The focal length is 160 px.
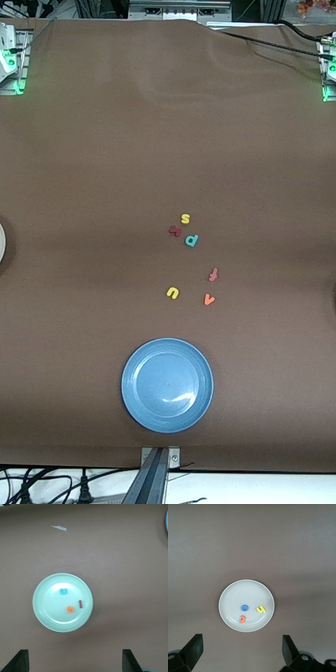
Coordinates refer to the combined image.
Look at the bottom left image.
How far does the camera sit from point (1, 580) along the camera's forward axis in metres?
0.546

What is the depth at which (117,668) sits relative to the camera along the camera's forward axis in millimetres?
558

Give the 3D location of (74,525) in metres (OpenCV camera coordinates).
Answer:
(-0.033, -0.214, 0.545)

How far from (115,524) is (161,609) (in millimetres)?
341

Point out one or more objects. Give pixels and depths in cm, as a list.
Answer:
- green plate [50,611]: 54.6 cm

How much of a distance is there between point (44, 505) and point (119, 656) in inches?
23.05

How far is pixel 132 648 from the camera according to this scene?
55.7cm

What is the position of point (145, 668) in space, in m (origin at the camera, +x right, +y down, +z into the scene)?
(0.221, 0.291, 0.557)

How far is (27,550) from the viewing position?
54.5 centimetres

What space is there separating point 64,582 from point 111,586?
164 mm

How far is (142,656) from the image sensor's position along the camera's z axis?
0.558 meters

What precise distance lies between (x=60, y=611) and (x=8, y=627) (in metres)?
0.192

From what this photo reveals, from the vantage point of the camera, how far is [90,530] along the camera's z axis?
0.546 metres

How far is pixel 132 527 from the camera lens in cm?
54.8

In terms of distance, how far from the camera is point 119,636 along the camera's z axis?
556 mm
